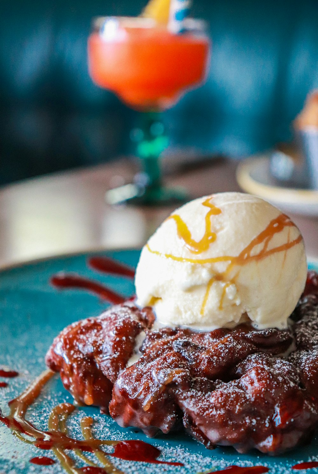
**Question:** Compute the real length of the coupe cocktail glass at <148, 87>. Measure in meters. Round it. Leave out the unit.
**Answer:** 0.14

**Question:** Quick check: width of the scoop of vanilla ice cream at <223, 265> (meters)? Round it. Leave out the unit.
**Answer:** 0.06

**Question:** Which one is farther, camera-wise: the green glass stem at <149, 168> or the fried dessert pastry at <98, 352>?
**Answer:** green glass stem

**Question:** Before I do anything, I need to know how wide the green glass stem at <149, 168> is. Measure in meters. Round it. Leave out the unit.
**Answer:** 0.07

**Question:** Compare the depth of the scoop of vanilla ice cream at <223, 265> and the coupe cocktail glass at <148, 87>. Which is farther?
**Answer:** coupe cocktail glass

